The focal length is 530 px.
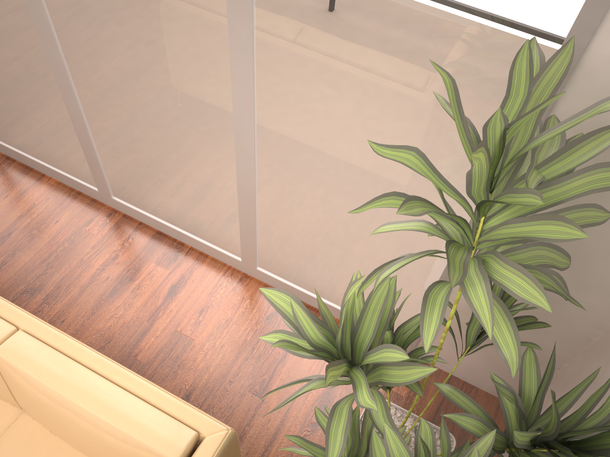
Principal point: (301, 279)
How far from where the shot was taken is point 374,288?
133 cm

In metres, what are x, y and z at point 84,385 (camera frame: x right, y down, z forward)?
(-0.76, 0.37, 1.83)

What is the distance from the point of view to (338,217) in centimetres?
230

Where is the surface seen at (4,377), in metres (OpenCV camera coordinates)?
(-1.11, 0.37, 1.97)

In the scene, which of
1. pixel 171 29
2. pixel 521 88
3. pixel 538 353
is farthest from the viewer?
pixel 538 353

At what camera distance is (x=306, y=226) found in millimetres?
2462

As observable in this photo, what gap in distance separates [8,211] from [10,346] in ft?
5.54

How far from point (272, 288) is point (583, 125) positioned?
990 mm

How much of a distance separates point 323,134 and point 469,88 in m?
0.59

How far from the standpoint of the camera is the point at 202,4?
5.90 ft

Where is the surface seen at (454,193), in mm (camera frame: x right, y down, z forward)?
(365, -204, 1248)

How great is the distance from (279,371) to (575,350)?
55.4 inches

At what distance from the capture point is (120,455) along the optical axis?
1836 millimetres

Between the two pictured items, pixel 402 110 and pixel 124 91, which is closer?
pixel 402 110

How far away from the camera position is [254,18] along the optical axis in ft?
5.70

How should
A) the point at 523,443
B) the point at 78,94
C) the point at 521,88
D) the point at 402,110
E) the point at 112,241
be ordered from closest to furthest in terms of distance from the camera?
the point at 521,88 → the point at 523,443 → the point at 402,110 → the point at 78,94 → the point at 112,241

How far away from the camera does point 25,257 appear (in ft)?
10.1

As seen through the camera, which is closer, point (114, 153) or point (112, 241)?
point (114, 153)

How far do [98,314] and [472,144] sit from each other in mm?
2350

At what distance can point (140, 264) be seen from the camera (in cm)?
310

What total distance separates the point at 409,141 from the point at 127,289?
1890mm

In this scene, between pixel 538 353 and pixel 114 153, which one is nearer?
pixel 538 353

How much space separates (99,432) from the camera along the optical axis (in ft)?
5.89
